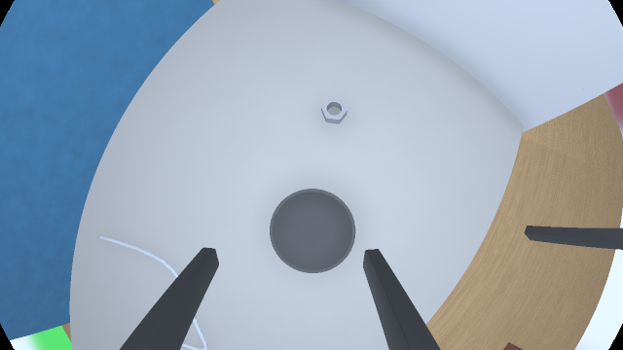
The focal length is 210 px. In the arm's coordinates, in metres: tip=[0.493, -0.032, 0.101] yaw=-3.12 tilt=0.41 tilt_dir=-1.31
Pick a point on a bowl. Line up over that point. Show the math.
Bowl: at (312, 230)
Spot straight below the gripper: (310, 231)
Error right in the picture ≈ 0.002 m
Error up in the picture ≈ 0.000 m
Picture right, in the arm's axes = (cos(yaw), sin(yaw)) = (cos(-3.12), sin(-3.12)) = (-1.000, -0.022)
Picture up, in the arm's axes = (-sin(yaw), cos(yaw)) = (0.022, -1.000)
Move = error right × picture right + error up × picture up = 0.002 × (-1.000, -0.022) + 0.000 × (0.022, -1.000) = (-0.002, 0.000) m
Target = tip + move = (0.493, -0.032) + (-0.002, 0.000) = (0.491, -0.032) m
Length of the move = √((-0.002)² + 0.000²) = 0.002 m
Lined up before the move (within 0.02 m)? 0.002 < 0.02, so yes
